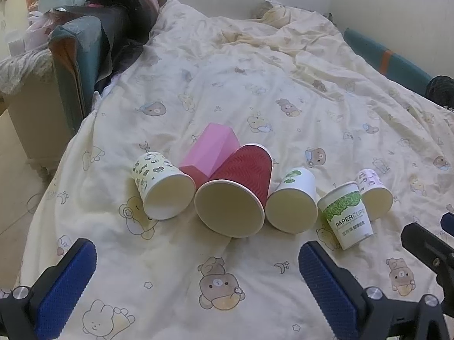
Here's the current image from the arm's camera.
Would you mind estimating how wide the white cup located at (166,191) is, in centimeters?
6 cm
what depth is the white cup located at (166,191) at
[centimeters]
28 cm
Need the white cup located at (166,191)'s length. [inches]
3 in
